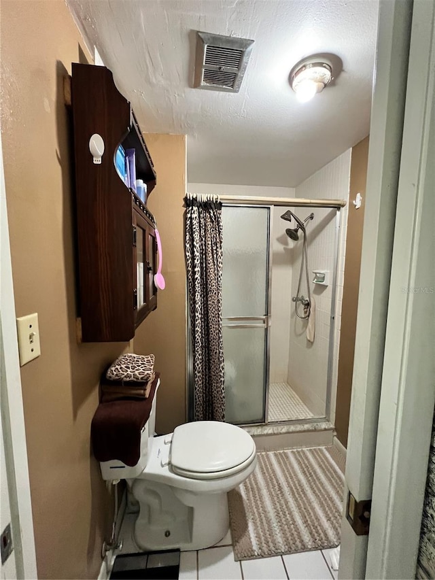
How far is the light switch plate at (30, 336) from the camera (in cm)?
58.0
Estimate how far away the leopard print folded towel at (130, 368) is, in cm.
112.3
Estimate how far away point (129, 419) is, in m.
0.992
